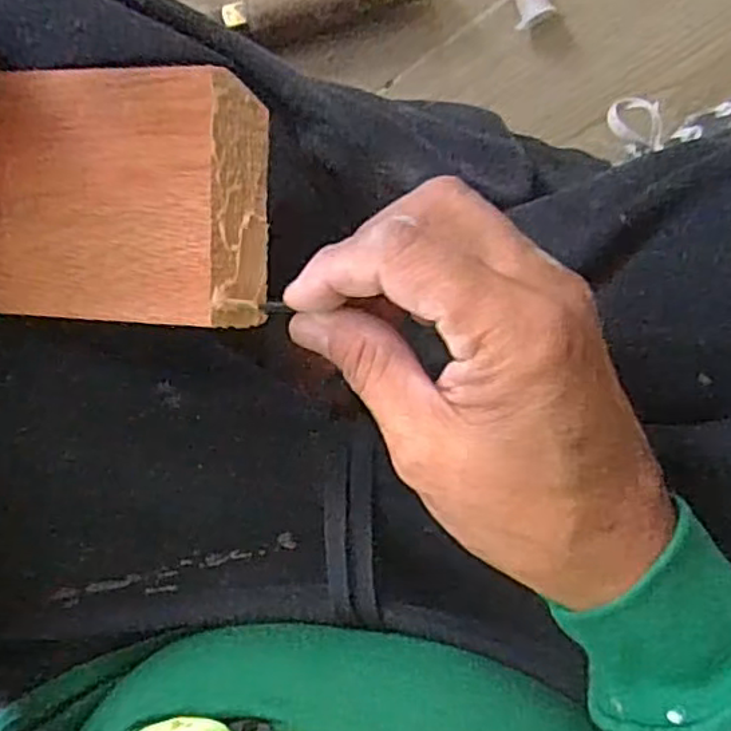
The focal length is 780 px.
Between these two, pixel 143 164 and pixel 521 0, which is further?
pixel 521 0

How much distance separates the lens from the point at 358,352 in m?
0.26

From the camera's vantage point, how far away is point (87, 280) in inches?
10.74

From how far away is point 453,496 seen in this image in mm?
249

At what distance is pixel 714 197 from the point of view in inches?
12.31

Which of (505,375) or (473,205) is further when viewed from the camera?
(473,205)

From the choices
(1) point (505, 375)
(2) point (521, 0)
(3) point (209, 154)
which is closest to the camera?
(1) point (505, 375)

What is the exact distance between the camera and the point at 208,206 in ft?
0.85

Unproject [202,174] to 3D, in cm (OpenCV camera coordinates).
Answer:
(-5.4, -6.3, 25.7)

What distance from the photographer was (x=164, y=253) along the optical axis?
10.41 inches

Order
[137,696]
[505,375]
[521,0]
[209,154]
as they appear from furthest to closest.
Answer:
[521,0], [137,696], [209,154], [505,375]

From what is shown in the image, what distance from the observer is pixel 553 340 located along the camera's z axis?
0.22 metres

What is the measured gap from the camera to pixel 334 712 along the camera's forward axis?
0.28 meters

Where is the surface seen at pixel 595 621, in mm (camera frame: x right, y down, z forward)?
(75, 84, 258)

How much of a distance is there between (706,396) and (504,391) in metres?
0.13

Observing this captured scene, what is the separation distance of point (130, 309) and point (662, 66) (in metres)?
0.35

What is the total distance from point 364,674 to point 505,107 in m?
0.33

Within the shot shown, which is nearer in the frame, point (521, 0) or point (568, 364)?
point (568, 364)

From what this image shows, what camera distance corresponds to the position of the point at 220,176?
258 millimetres

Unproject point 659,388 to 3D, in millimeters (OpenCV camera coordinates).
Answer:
(118, 10, 322)

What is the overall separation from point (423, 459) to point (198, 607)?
14.7 cm

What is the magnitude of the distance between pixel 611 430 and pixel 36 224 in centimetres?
20.7

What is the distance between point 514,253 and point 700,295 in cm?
11.0
